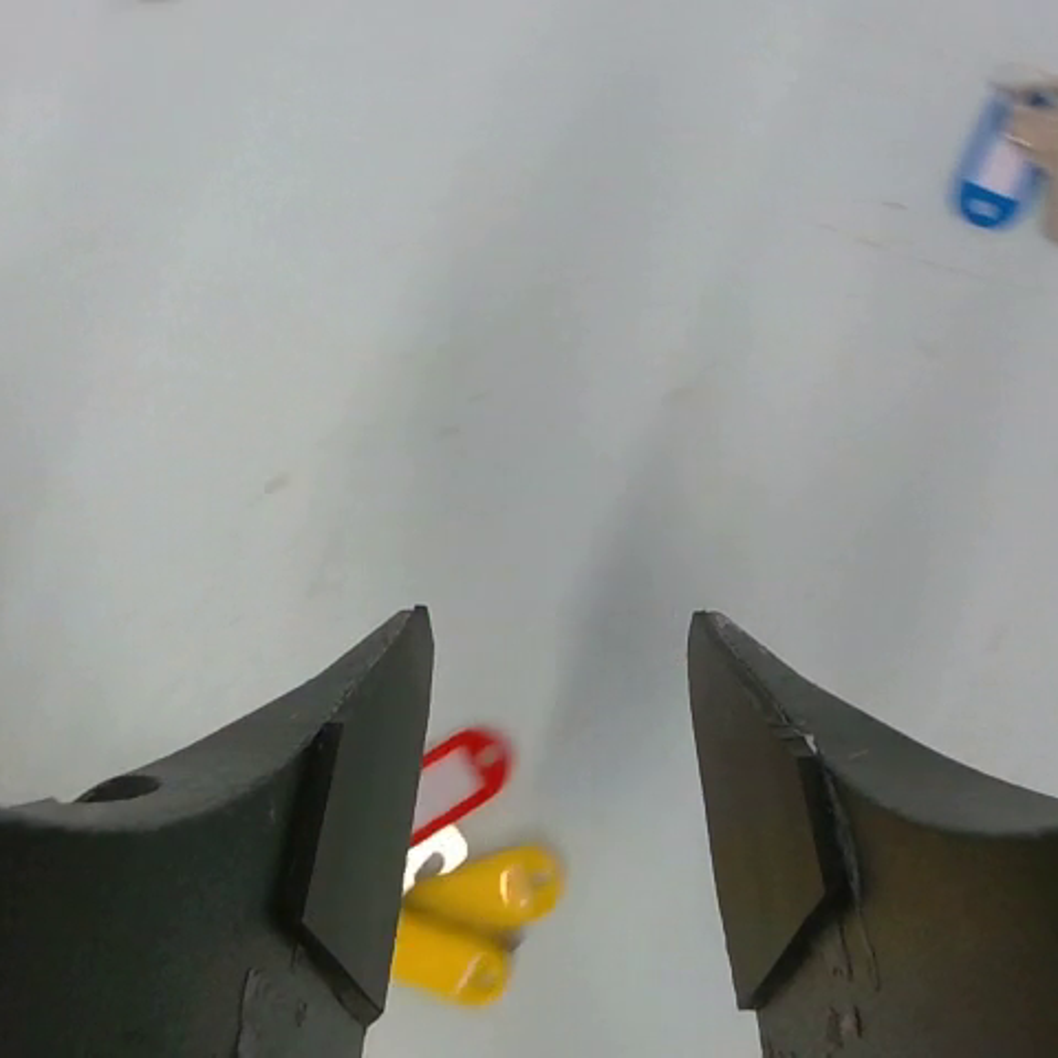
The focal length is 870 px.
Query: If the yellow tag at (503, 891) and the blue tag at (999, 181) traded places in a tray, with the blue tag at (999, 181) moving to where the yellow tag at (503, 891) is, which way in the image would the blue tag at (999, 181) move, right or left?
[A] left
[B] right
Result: A
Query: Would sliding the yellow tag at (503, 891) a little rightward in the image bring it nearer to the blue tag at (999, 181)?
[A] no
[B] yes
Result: B
